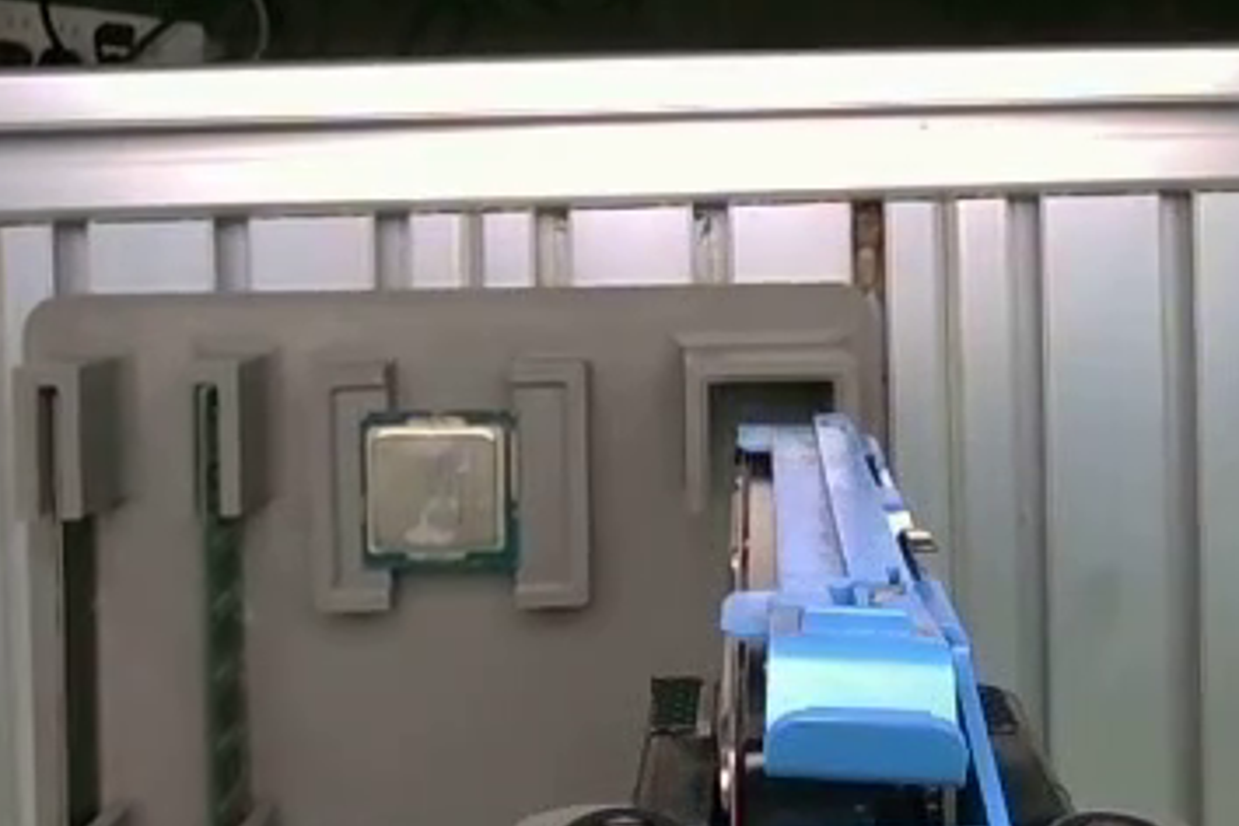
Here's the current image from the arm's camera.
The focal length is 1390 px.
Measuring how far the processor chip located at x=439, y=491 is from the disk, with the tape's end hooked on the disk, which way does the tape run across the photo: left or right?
left
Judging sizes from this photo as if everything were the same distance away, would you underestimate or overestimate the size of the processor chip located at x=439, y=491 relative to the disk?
underestimate
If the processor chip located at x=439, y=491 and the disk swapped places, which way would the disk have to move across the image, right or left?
left
